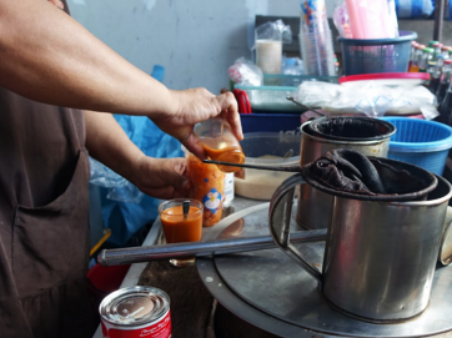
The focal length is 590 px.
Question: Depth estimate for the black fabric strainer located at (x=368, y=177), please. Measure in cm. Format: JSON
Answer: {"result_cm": 58.0}

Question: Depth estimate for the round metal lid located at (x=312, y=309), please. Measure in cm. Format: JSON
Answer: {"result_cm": 62.1}

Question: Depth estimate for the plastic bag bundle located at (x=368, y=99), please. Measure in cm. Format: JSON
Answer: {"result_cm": 111.8}

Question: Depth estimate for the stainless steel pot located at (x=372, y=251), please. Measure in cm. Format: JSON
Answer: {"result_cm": 56.2}

